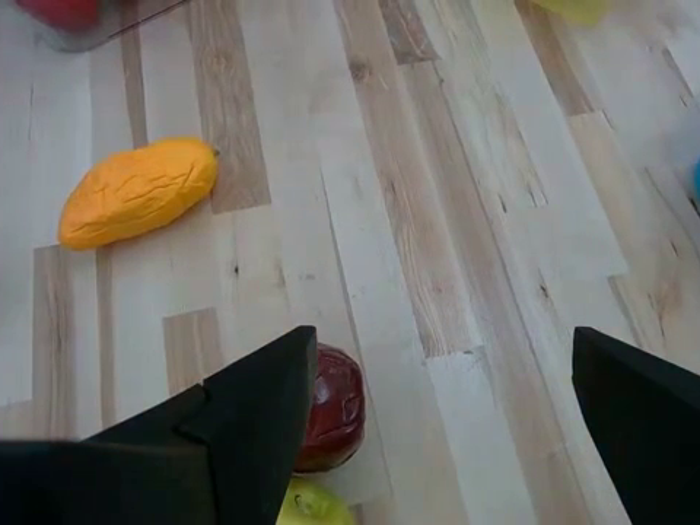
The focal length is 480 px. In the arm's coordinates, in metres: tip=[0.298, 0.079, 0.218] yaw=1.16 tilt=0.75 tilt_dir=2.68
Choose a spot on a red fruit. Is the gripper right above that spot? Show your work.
Red fruit: at (336, 416)
Where the gripper would land: (400, 419)
Gap right in the image: about -0.038 m
Gap up in the image: about -0.003 m
Image right, in the arm's axes = (cos(yaw), sin(yaw)) = (cos(1.16), sin(1.16)) = (0.399, 0.917)
Image up, in the arm's axes = (-sin(yaw), cos(yaw)) = (-0.917, 0.399)
Move = gap right * image right + gap up * image up = -0.038 * (0.399, 0.917) + (-0.003) * (-0.917, 0.399) = (-0.012, -0.036) m
New position = tip + move = (0.298, 0.079) + (-0.012, -0.036) = (0.286, 0.043) m
Length of the move = sqrt((-0.012)^2 + (-0.036)^2) = 0.038 m
Lined up (within 0.02 m)? 0.038 >= 0.02, so no
